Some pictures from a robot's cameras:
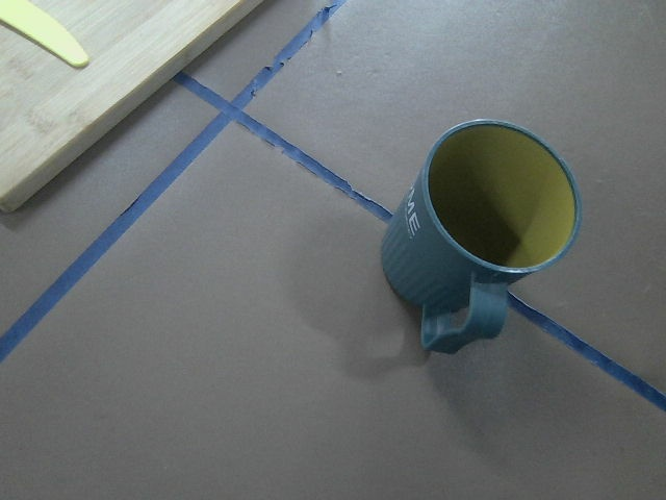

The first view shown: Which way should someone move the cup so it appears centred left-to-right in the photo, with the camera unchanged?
left
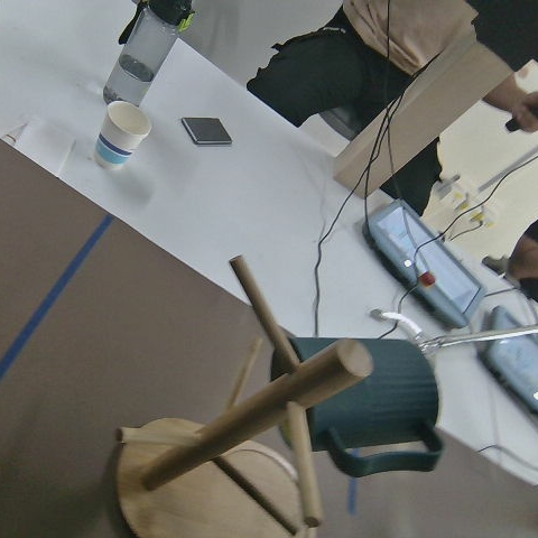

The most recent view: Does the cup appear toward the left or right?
left
